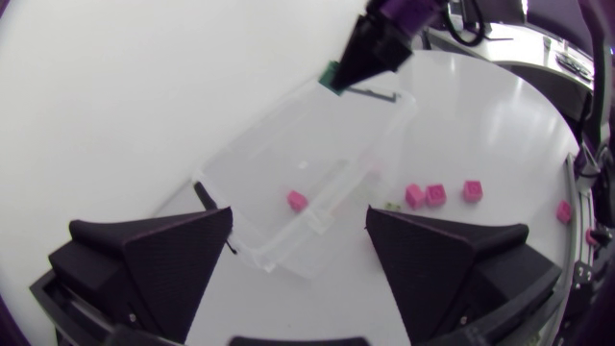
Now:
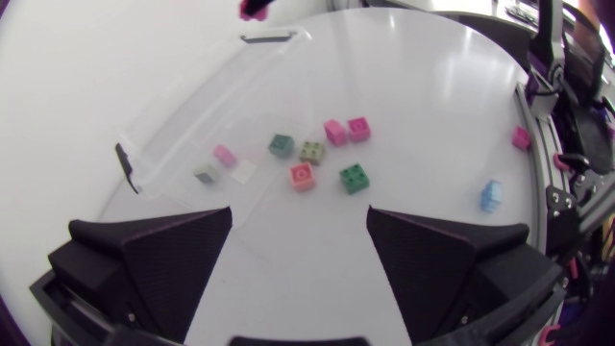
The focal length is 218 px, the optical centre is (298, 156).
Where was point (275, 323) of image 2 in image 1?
out of view
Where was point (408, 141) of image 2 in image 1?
[475, 210]
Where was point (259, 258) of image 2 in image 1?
[331, 309]
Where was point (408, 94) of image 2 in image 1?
[477, 159]
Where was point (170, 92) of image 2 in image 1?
[255, 132]
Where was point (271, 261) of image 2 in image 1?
[342, 314]
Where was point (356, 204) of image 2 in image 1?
hidden
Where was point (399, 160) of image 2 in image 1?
hidden
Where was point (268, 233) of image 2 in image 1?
[342, 287]
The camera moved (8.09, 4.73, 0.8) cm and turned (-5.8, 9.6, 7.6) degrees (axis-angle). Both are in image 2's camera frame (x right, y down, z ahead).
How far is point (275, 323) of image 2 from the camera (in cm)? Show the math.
Same point in image 1: out of view, so can't triangulate
Depth ≈ 21.0 cm
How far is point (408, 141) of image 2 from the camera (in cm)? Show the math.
Same point in image 1: (475, 210)
Lens distortion: too large to triangulate
Depth ≈ 31.8 cm
